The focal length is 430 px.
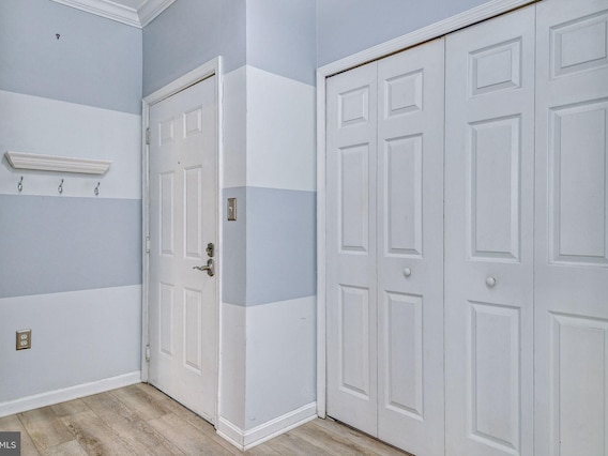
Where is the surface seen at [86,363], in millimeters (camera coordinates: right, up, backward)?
(-1416, -880, -2727)

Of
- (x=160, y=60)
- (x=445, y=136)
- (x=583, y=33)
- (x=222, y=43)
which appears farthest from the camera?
(x=160, y=60)

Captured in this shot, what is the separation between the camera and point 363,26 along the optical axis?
7.24 feet

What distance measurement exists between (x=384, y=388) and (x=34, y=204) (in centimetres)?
228

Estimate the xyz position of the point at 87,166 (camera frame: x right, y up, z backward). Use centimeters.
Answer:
(-137, 39, -266)

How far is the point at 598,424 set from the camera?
5.02 ft

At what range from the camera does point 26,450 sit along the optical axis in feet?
6.71

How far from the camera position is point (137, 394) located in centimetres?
274

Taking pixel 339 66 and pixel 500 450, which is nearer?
pixel 500 450

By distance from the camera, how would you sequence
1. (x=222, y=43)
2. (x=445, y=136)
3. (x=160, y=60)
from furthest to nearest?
1. (x=160, y=60)
2. (x=222, y=43)
3. (x=445, y=136)

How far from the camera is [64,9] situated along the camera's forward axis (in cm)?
265

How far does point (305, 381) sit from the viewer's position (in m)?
2.42

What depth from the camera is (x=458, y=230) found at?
1876 millimetres

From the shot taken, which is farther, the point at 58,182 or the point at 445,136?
the point at 58,182

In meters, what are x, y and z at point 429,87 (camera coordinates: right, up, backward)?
(0.57, 0.64, -1.96)

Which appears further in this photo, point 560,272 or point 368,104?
point 368,104

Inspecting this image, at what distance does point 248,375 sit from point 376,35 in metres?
1.82

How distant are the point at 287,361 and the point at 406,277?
2.62ft

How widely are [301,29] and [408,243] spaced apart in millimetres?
1331

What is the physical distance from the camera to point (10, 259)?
245 centimetres

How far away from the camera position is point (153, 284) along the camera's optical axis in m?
2.90

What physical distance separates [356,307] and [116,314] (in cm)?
168

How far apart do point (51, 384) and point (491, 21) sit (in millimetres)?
3068
